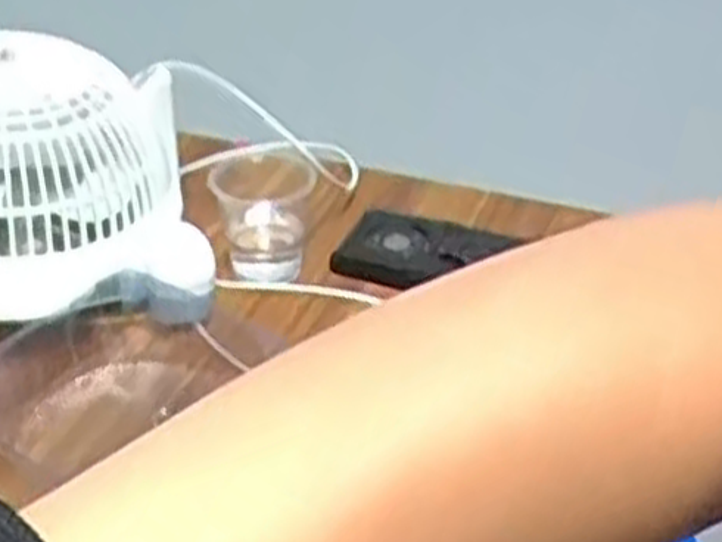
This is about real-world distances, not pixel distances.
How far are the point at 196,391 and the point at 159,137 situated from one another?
20.6 cm

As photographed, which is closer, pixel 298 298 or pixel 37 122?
pixel 37 122

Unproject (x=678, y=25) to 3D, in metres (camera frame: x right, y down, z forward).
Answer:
(0.150, -0.116, 0.549)

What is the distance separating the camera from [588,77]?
71.0 centimetres

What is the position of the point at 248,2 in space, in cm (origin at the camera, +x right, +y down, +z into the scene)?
(-10.2, -24.1, 104.0)

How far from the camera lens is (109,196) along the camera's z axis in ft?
2.507

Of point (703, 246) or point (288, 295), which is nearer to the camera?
point (703, 246)

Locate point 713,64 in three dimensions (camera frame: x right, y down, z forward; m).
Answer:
(0.174, -0.102, 0.574)

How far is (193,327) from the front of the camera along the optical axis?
74.2 centimetres

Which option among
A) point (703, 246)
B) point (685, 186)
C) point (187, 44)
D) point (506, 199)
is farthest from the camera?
point (187, 44)

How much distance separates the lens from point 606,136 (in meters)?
0.779

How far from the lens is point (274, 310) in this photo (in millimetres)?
813

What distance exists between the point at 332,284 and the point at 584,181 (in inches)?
8.34

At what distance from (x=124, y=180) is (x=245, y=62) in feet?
1.206

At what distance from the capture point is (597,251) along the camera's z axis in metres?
0.257

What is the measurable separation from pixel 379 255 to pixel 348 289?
55mm

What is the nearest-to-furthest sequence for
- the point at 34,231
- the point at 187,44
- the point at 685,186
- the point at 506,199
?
1. the point at 34,231
2. the point at 685,186
3. the point at 506,199
4. the point at 187,44

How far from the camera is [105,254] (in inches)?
30.32

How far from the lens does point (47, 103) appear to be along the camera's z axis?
0.744 meters

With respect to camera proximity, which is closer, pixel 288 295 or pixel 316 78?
pixel 288 295

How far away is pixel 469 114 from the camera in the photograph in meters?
0.904

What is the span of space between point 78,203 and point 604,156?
1.187 feet

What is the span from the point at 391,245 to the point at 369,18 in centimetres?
18.9
